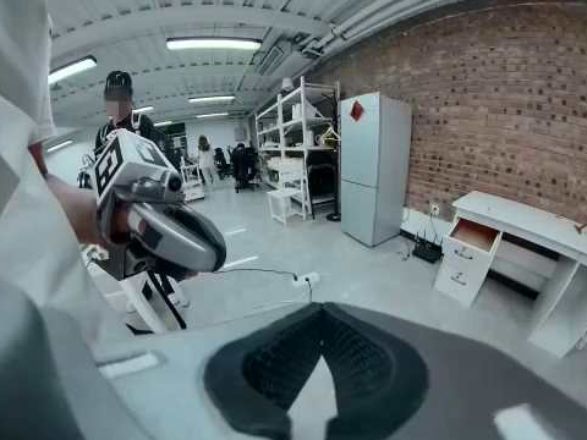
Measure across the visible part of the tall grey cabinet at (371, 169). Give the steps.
Physical span ≈ 73.9 cm
Edge pixels: (340, 169), (407, 169)
Span in pixels = 407 - 340 = 67 px
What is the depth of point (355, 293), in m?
1.397
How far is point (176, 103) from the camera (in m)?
4.316
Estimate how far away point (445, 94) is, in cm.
138.2
